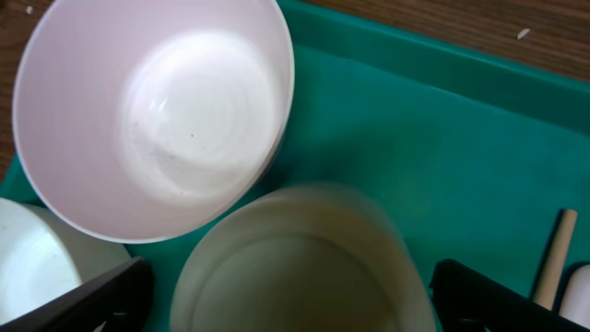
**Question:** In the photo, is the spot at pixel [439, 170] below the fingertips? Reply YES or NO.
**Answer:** NO

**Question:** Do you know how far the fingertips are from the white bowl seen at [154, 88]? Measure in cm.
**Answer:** 11.8

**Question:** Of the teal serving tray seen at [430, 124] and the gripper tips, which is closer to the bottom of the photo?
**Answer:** the gripper tips

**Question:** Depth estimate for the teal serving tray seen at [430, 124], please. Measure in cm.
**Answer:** 14.1

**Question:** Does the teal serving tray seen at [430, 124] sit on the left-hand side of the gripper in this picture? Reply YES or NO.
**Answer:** NO

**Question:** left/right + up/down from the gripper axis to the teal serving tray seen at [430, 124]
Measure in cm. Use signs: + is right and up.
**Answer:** (6.5, 3.0)

